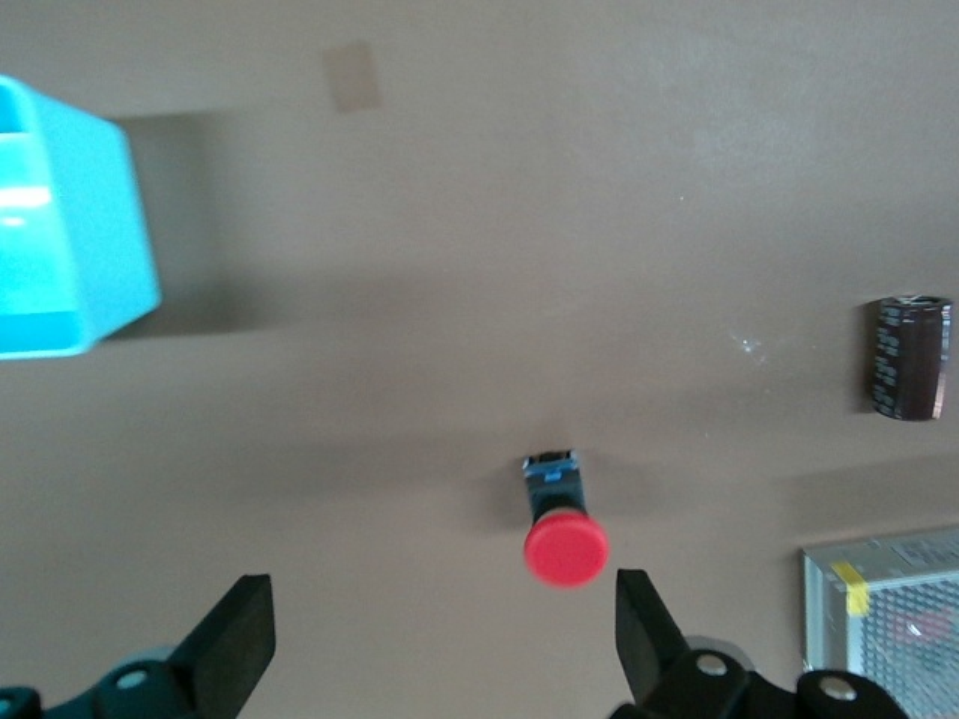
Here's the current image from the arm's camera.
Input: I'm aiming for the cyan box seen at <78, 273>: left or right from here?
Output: Left
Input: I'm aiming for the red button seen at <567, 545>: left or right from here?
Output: Right
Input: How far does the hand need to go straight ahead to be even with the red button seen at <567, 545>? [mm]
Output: 98 millimetres
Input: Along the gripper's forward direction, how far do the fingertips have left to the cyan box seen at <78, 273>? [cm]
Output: 8.4 centimetres
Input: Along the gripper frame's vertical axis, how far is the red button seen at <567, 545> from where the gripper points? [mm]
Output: Down by 28 millimetres
